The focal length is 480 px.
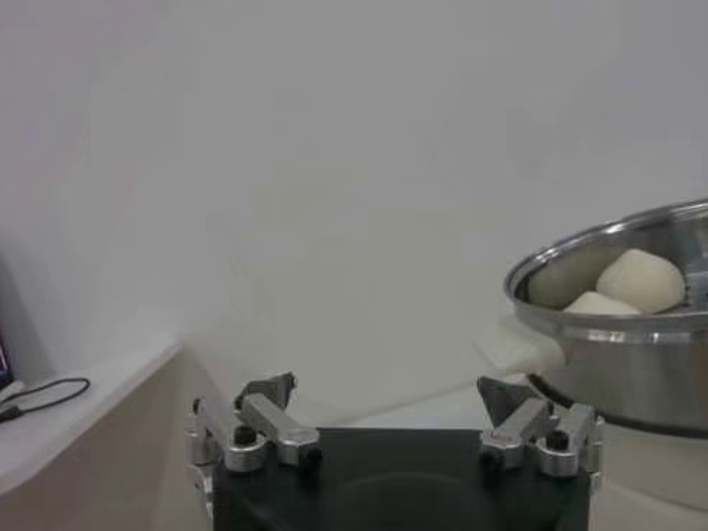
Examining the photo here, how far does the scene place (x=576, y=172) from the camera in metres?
0.649

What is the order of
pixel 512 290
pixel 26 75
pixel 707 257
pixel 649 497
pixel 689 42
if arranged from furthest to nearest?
pixel 26 75, pixel 689 42, pixel 707 257, pixel 512 290, pixel 649 497

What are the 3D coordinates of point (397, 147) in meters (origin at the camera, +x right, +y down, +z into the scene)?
(0.062, -0.165, 0.669)

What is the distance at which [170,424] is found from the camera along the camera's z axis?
0.772 m

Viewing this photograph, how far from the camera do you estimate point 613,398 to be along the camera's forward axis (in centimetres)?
28.6

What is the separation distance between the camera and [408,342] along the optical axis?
71.6cm

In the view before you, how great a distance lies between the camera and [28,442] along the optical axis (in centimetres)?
47.2

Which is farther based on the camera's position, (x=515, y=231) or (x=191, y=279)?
(x=191, y=279)

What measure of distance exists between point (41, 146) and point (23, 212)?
0.105 metres

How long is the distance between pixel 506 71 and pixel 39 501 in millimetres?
1006

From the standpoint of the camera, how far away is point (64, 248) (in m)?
0.735

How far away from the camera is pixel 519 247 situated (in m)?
0.676

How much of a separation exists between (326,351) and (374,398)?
10.5 cm

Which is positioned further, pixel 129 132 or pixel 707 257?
pixel 129 132

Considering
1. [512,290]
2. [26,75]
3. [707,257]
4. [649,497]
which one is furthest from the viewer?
[26,75]

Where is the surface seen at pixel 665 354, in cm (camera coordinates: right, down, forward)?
(17.1, 4.9, 25.2)

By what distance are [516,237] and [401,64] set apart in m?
0.291

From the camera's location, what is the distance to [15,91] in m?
0.703

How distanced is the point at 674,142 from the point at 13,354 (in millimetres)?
1036

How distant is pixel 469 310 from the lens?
0.699 metres

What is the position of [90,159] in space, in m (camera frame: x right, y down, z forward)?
(-0.390, -0.156, 0.710)

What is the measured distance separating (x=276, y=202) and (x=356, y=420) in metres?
0.353
